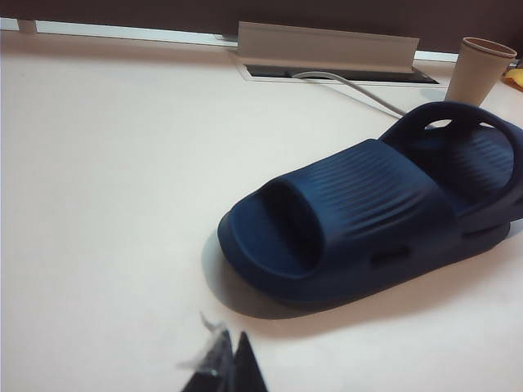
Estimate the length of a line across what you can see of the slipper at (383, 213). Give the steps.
Real size ≈ 10.9 cm
Endpoints: (351, 148), (414, 276)
Size in pixels = √((414 − 351)² + (276 − 148)²) = 143 px
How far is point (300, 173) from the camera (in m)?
0.284
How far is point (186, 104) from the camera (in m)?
0.458
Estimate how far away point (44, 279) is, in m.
0.235
